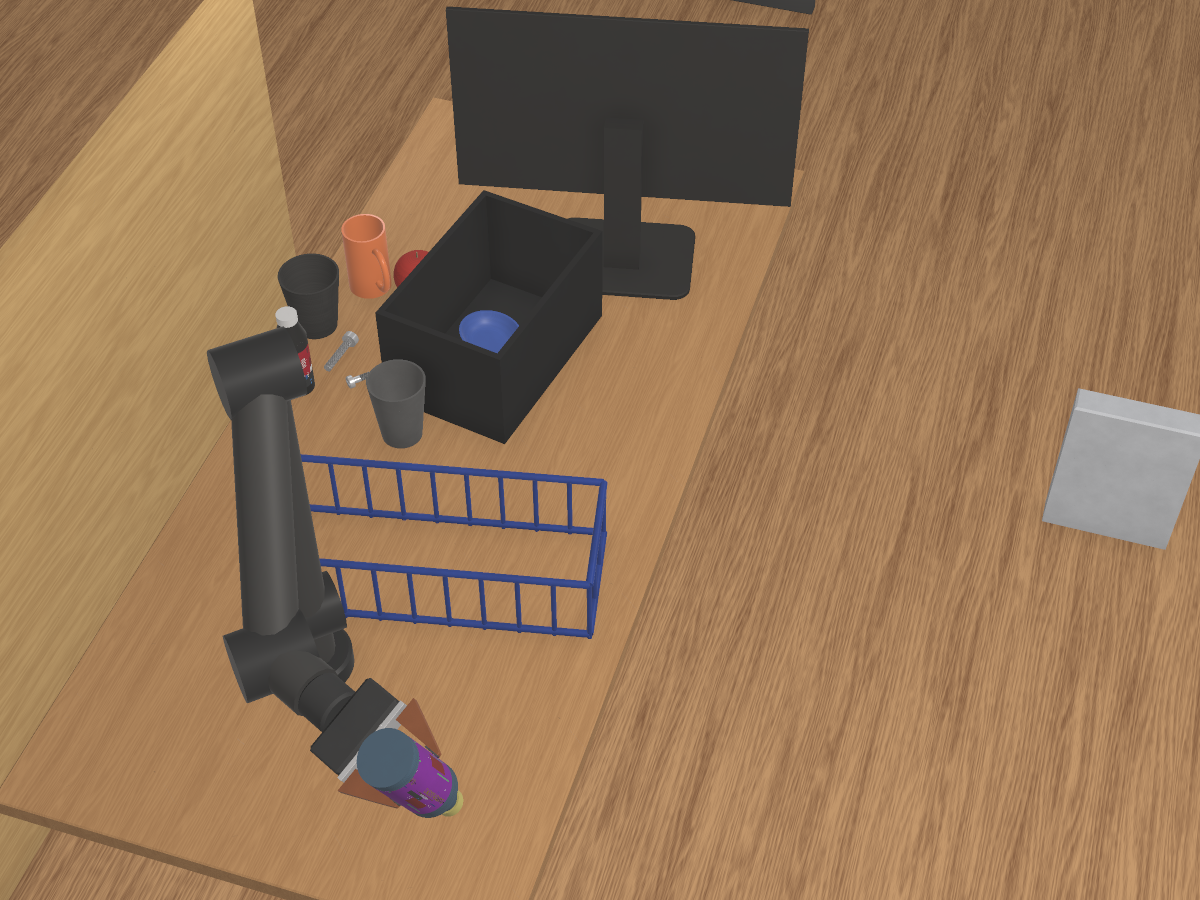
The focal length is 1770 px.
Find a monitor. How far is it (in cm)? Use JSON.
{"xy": [628, 121], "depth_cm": 257.6}
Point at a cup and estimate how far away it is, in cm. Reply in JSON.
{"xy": [312, 292], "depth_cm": 268.8}
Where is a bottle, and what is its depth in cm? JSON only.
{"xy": [409, 774], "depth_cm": 167.0}
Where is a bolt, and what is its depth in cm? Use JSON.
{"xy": [347, 343], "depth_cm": 264.5}
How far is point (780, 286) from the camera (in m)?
3.954
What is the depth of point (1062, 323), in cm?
387.4
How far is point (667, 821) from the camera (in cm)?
304.6
